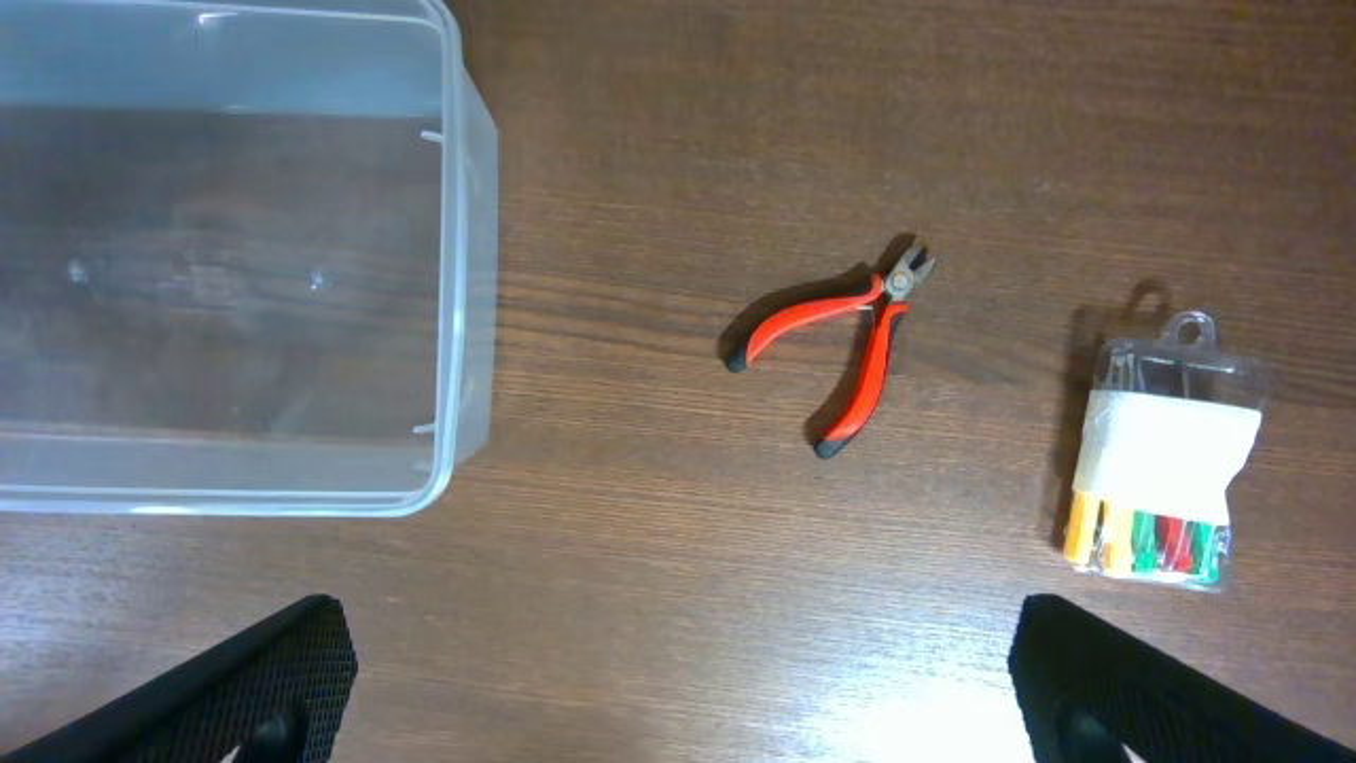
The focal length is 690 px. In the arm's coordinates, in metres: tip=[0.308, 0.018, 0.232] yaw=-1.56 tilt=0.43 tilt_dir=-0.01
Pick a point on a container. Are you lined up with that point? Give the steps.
Container: pixel (251, 140)
Where the gripper would land: (670, 450)
Error right in the image ≈ -0.208 m
Error up in the image ≈ 0.152 m
Image right, in the arm's axes = (cos(yaw), sin(yaw)) = (cos(-1.56), sin(-1.56)) = (0.011, -1.000)
Image up, in the arm's axes = (-sin(yaw), cos(yaw)) = (1.000, 0.011)
Move = error right × image right + error up × image up = -0.208 × (0.011, -1.000) + 0.152 × (1.000, 0.011) = (0.150, 0.210) m
Goal = tip + move = (0.308, 0.018) + (0.150, 0.210) = (0.458, 0.228) m
Length of the move = √(0.150² + 0.210²) = 0.258 m
Lined up (within 0.02 m)? 0.258 ≥ 0.02, so no
